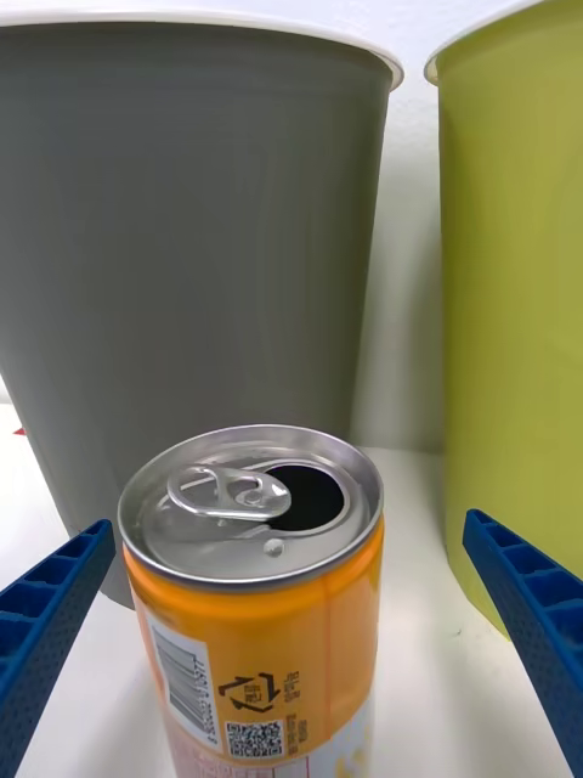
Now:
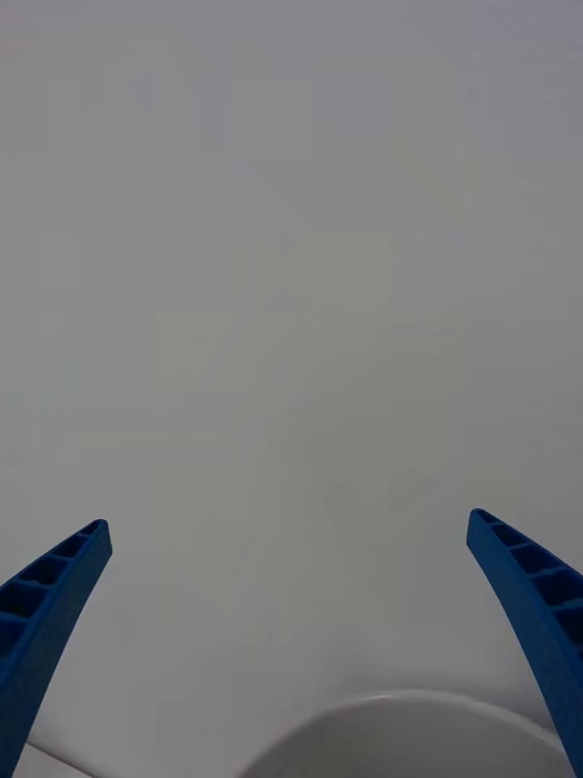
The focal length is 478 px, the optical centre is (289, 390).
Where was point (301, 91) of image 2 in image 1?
out of view
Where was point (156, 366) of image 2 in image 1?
out of view
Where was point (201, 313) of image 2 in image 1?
out of view
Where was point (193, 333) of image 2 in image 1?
out of view
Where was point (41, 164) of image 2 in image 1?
out of view
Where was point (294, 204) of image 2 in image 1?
out of view
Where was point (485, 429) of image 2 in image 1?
out of view
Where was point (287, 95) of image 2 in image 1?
out of view
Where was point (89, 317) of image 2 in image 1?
out of view
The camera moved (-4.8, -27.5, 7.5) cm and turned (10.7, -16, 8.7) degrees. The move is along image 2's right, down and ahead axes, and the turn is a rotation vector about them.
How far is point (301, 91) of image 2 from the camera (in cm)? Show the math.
Same point in image 1: out of view, so can't triangulate
Depth ≈ 22.5 cm
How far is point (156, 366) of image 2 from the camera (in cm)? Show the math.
Same point in image 1: out of view, so can't triangulate
Depth ≈ 30.2 cm
